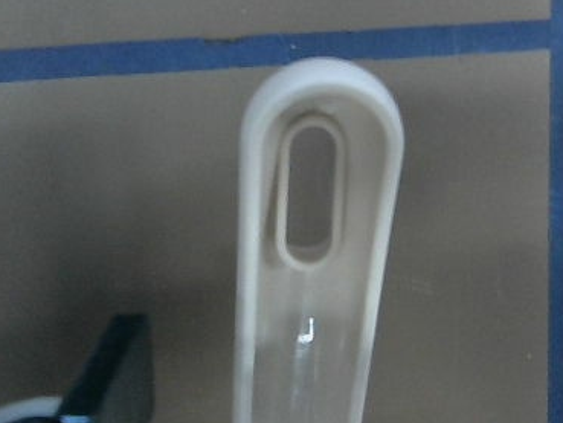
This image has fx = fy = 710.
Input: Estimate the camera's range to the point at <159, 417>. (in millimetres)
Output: 239 mm
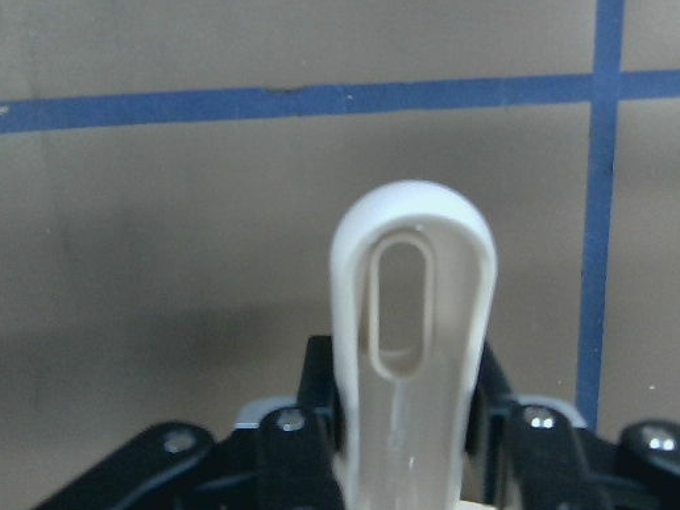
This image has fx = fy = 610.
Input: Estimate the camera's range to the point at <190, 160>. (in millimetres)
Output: 198 mm
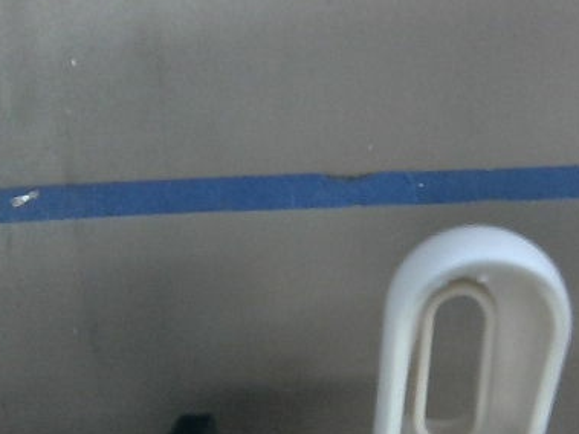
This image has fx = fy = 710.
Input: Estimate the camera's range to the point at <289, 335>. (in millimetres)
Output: 206 mm
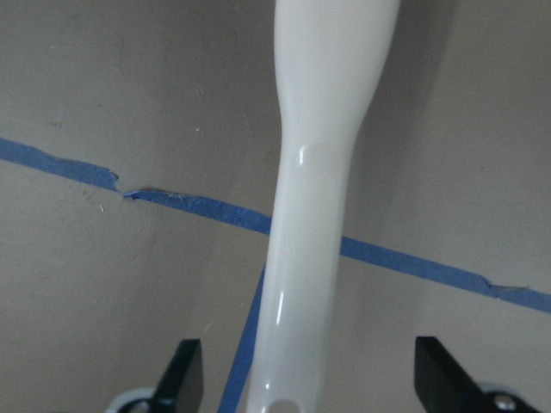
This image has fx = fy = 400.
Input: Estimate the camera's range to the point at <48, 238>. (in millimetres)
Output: 197 mm
